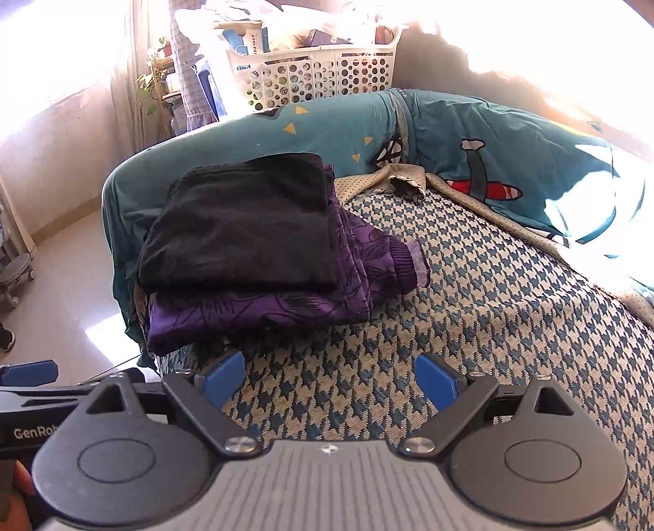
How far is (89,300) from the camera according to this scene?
102.8cm

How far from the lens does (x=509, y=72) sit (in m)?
0.39

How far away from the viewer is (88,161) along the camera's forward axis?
1.72 m

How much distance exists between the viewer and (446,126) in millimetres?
482

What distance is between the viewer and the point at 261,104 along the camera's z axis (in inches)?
19.09

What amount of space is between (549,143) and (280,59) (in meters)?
0.47

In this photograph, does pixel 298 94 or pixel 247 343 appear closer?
pixel 247 343

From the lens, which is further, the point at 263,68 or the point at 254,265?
the point at 263,68

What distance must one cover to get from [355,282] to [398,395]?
10.8 centimetres

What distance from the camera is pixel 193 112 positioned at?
1.03 m

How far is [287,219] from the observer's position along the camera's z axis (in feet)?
1.02

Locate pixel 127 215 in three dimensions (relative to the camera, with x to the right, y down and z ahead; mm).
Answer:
(-294, -99, 368)

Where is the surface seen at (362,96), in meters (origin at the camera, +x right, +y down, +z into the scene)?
(0.066, -0.362, 0.508)

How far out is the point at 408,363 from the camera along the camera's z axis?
0.891 ft

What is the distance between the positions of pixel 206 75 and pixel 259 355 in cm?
80.6

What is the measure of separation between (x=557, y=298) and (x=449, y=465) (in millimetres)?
338

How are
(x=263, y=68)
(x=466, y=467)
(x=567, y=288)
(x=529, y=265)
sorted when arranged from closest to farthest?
(x=466, y=467) < (x=567, y=288) < (x=529, y=265) < (x=263, y=68)

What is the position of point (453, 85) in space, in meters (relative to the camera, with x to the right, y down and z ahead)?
(0.262, -0.418, 0.504)

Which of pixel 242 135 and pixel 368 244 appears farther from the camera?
pixel 242 135

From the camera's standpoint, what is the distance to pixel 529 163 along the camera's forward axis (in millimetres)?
376

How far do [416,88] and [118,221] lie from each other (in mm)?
653

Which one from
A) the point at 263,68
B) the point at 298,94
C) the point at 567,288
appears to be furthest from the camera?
the point at 298,94

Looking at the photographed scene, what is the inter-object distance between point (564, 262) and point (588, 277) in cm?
4.4
